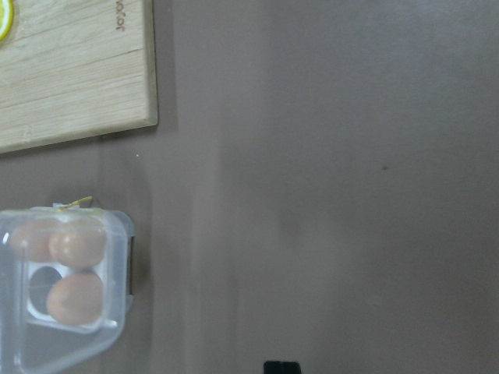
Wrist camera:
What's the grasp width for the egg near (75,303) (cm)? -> Looks like 4.2 centimeters.
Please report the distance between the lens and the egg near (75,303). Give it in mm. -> The camera is 286 millimeters from the egg near (75,303).
